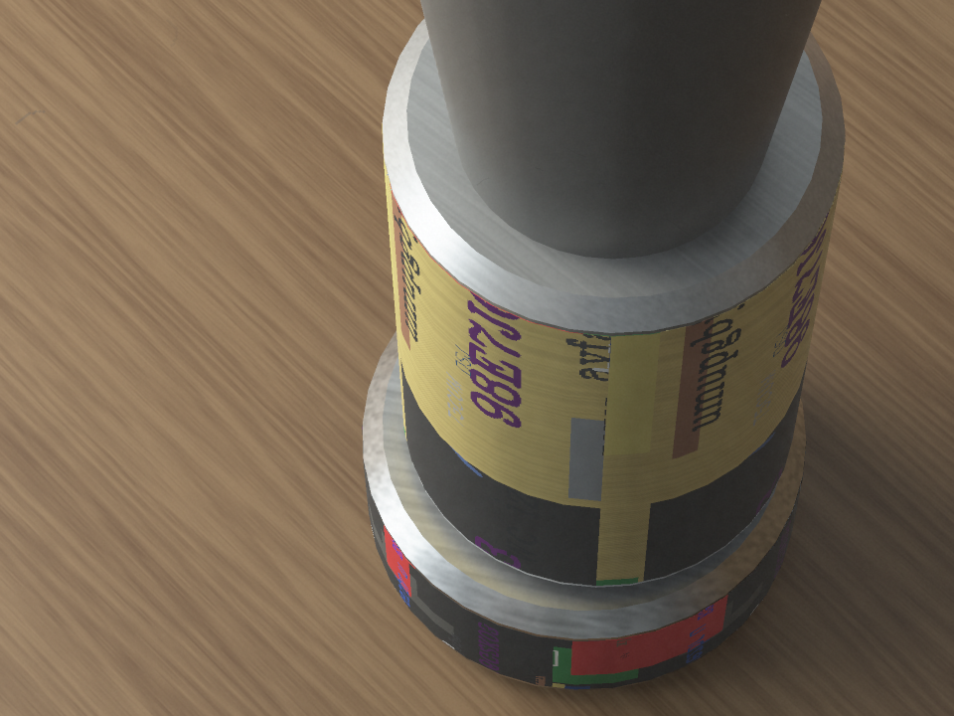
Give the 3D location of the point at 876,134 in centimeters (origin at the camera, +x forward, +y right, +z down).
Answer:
(65.5, 8.5, -4.7)

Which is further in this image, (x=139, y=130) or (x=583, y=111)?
(x=139, y=130)

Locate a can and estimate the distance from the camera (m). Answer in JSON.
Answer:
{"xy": [603, 357], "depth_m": 0.483}

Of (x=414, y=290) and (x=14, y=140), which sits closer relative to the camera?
(x=414, y=290)

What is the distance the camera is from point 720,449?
1.727 ft

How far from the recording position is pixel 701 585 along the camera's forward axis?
57.2cm

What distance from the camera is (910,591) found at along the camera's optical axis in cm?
60.8

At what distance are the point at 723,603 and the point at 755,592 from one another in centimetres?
1.5

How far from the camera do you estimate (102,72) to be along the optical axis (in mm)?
664

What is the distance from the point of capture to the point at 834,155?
19.20 inches

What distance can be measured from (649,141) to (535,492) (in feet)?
0.367

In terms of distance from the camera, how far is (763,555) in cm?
57.8

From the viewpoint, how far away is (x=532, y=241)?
0.479 m

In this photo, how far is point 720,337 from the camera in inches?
19.11

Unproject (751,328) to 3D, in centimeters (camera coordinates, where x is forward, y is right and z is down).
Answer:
(49.0, 4.4, -0.5)

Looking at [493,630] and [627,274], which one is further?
[493,630]

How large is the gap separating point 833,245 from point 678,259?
0.172 meters

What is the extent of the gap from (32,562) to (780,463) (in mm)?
153
